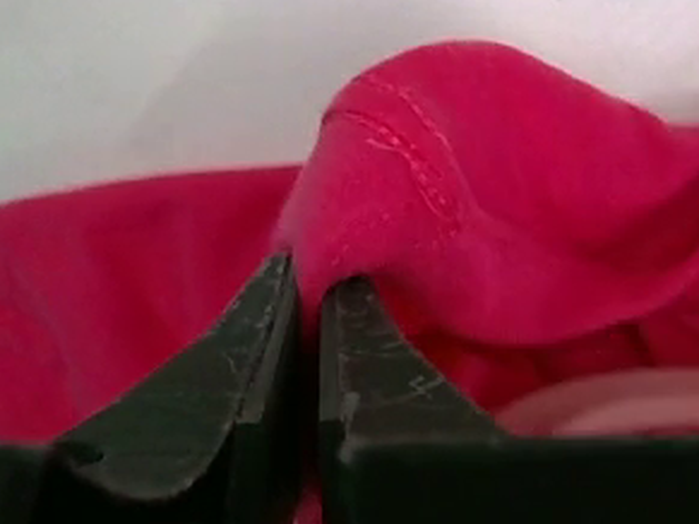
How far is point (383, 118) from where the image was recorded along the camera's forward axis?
0.522 feet

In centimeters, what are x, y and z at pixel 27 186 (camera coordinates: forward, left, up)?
(25.5, 8.8, 2.1)

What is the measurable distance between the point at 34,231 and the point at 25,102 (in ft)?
0.118

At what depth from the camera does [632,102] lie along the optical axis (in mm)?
215

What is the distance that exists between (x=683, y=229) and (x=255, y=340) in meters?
0.127

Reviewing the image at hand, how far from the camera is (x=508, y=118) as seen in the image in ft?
0.628

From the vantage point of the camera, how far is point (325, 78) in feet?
0.753

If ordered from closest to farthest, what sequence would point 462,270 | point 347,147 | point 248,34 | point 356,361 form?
1. point 356,361
2. point 347,147
3. point 462,270
4. point 248,34

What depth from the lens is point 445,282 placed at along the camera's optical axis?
0.181m

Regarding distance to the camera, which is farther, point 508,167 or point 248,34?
point 248,34

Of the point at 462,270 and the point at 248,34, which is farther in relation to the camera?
the point at 248,34

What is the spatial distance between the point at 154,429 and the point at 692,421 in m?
0.141

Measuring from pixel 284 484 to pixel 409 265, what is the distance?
2.66 inches

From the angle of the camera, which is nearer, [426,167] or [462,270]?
[426,167]

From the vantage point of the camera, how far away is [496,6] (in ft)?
0.710

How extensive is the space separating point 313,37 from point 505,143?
0.208 ft

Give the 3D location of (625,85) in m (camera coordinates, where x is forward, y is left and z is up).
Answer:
(0.215, -0.064, 0.041)

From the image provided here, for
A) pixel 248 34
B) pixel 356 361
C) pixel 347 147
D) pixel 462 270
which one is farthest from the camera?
pixel 248 34

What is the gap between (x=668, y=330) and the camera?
0.207 m

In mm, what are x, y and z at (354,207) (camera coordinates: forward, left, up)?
(149, -1, 9)

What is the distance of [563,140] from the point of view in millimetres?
195

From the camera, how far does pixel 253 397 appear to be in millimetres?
92

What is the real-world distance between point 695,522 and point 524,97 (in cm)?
16.9
